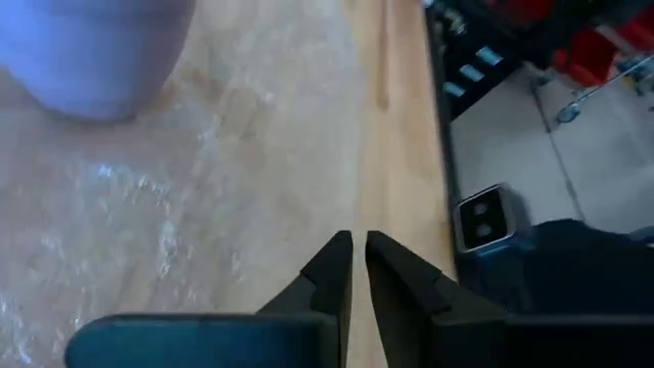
Give me the depth of the spot at pixel 150,205.
A: 0.2 m B: 0.1 m
A
Which one's further back, the spot at pixel 497,167 or the spot at pixel 625,188?
A: the spot at pixel 497,167 B: the spot at pixel 625,188
B
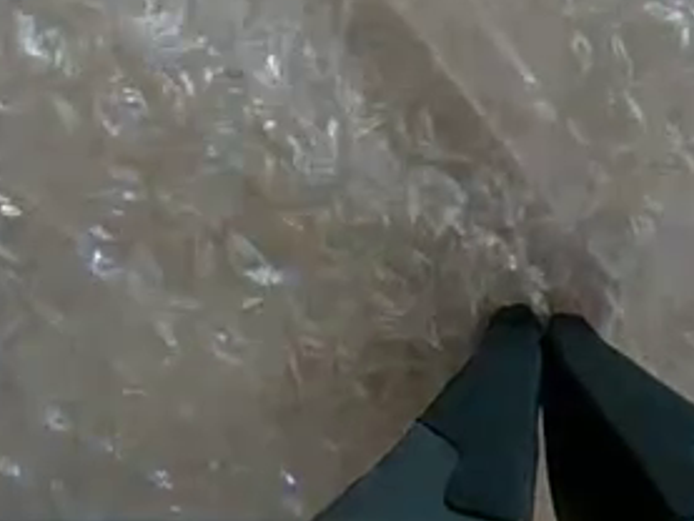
Give me the depth of the spot at pixel 384,256.
A: 0.2 m B: 0.3 m C: 0.1 m D: 0.6 m
C
